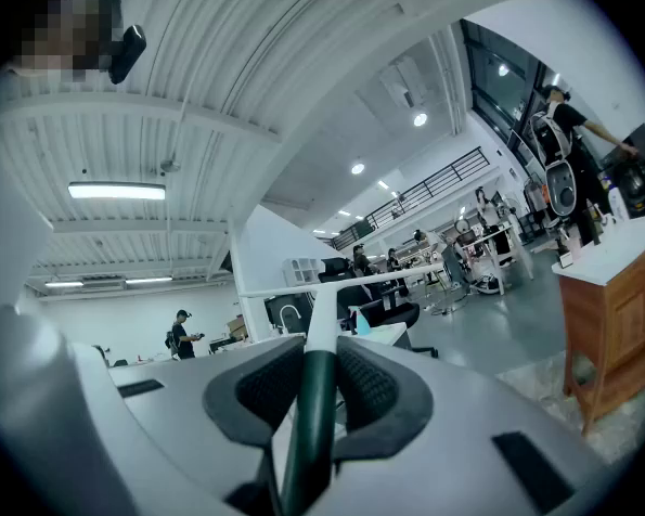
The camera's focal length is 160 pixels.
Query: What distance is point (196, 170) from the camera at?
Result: about 1.56 m
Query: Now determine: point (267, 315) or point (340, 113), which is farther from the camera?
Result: point (340, 113)
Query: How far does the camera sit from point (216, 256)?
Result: about 3.31 m
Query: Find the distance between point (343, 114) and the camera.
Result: about 3.70 m
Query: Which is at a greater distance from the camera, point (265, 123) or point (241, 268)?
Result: point (241, 268)
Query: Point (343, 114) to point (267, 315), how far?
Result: about 5.25 m
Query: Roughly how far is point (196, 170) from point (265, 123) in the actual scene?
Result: about 1.00 m
